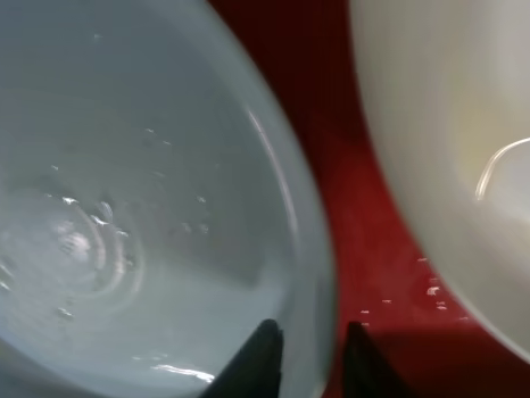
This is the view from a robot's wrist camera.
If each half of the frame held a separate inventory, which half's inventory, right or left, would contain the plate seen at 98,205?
left
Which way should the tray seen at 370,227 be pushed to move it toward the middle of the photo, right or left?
left
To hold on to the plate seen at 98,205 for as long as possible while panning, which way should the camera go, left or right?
left
